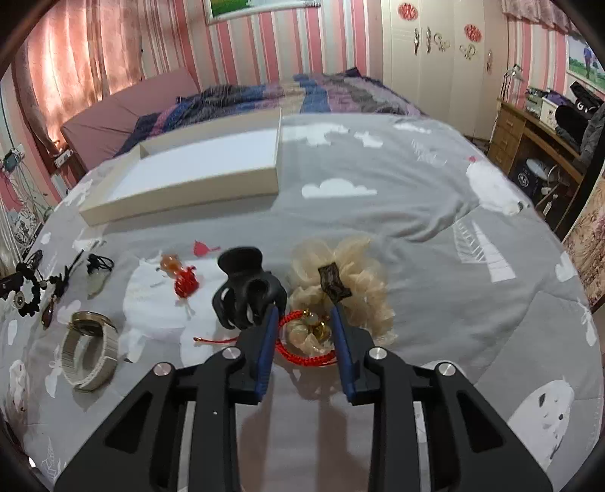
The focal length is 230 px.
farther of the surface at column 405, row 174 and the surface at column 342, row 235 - the surface at column 405, row 174
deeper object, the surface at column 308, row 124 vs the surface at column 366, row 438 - the surface at column 308, row 124
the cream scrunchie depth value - 14 cm
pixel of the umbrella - not found
